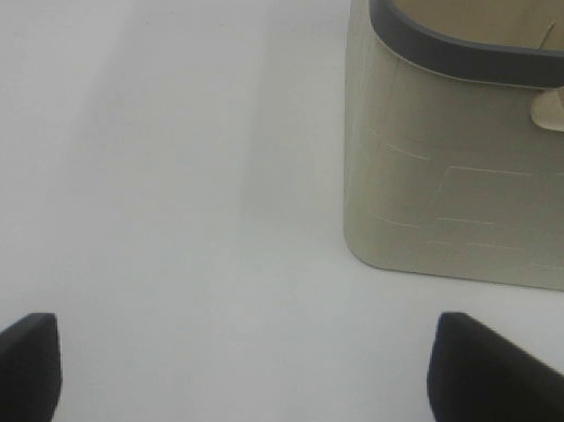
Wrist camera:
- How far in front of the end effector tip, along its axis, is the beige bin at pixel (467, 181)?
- 197 mm
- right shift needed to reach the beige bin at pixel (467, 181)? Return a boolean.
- true
